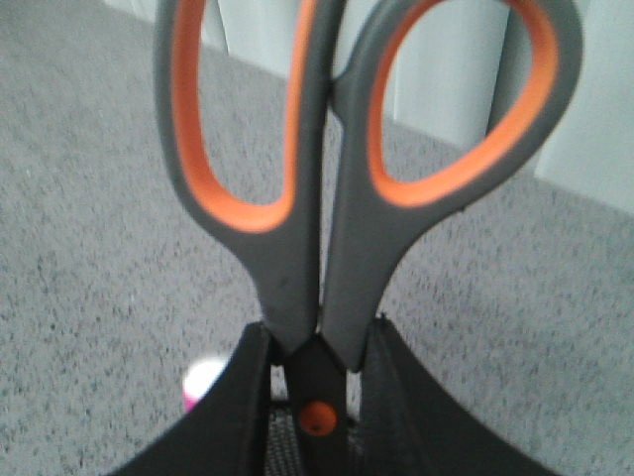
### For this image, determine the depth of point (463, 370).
~24.0cm

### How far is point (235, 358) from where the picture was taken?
~9.0cm

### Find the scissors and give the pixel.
(298, 249)

